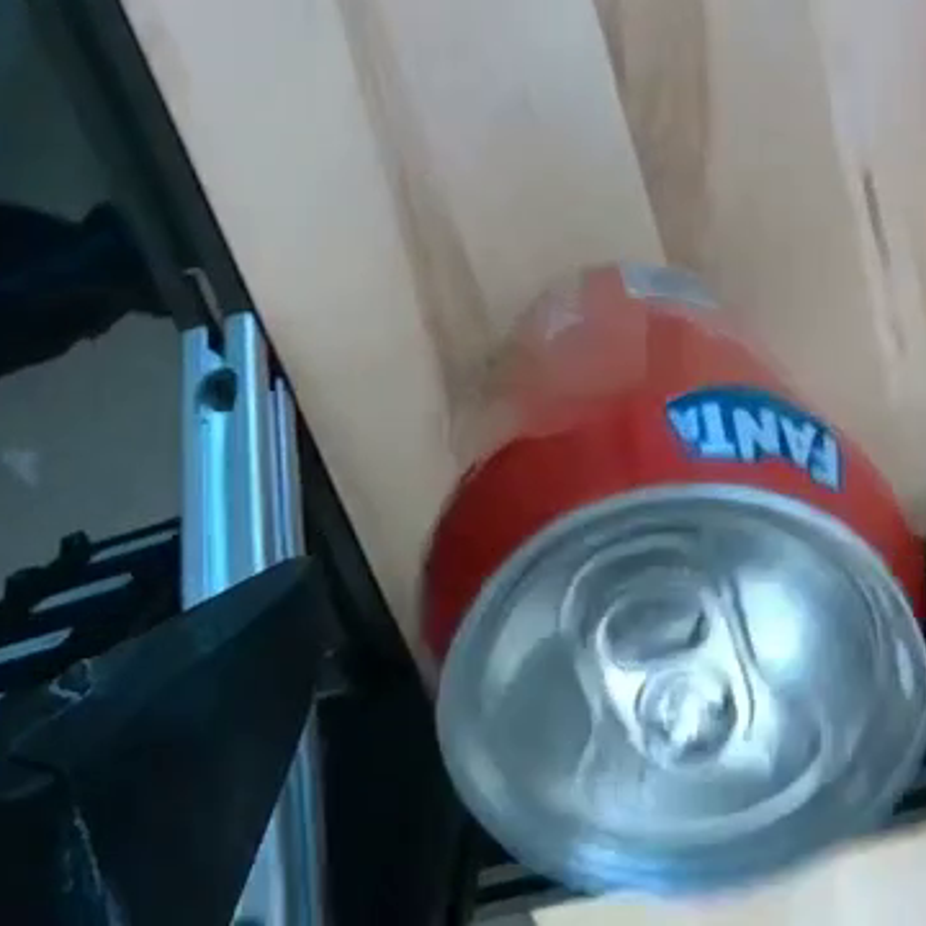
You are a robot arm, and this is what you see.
Operator: Relative to my fingertips, how far to the side is the red soda can located at column 680, row 641? Roughly is fine.
Robot: right: 3mm
Operator: Give me the range from the camera to the red soda can located at column 680, row 641. Roughly is fine.
Robot: roughly 89mm
